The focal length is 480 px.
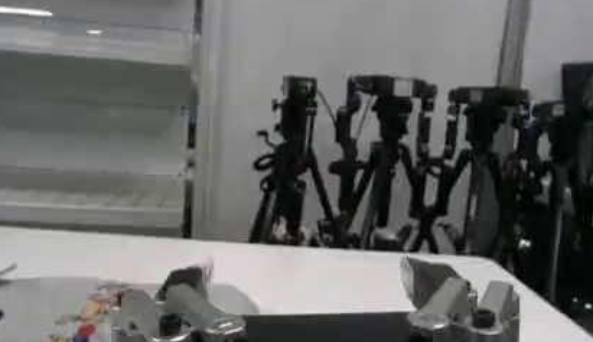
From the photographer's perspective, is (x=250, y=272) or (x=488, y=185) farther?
(x=488, y=185)

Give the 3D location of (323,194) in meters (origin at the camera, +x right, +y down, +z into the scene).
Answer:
(0.073, 0.062, 1.278)

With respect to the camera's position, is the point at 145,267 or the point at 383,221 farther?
the point at 383,221

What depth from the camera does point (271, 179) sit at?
1176 millimetres

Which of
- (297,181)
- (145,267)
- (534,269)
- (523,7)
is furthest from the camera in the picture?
(523,7)

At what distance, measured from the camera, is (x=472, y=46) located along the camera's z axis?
5.727 feet

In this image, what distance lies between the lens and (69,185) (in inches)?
49.13

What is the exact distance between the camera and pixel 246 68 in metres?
1.596

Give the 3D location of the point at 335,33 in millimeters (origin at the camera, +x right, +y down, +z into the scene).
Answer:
(135, -474, 1659)

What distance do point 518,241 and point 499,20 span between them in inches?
36.48

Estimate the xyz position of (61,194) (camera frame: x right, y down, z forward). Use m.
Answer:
(-0.577, 0.057, 1.172)

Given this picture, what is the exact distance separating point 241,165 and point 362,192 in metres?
0.498

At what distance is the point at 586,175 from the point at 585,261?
234mm

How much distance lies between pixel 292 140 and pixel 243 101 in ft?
1.397

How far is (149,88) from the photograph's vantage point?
4.543ft

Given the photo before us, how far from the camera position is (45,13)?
1363mm

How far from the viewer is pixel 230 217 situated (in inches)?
63.55

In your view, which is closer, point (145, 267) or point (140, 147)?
point (145, 267)

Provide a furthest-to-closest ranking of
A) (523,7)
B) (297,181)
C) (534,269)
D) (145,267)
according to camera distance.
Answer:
(523,7) → (534,269) → (297,181) → (145,267)

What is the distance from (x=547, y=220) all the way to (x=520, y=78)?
25.31 inches

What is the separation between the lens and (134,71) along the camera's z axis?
1374 millimetres

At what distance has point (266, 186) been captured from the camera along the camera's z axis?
1179 millimetres

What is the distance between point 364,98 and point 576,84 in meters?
0.837
